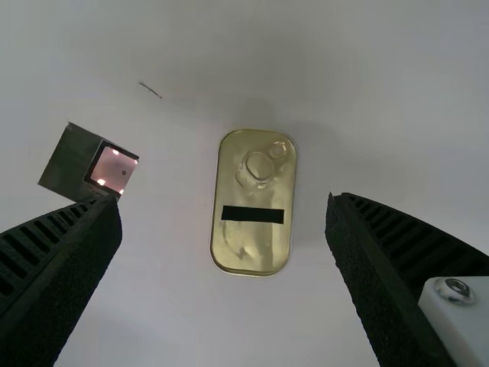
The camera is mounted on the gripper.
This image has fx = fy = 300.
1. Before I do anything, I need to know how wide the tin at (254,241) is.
~2.7 in
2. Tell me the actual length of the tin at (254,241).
~5.0 in
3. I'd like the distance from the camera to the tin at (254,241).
~10.2 in
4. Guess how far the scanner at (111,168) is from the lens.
~10.5 in
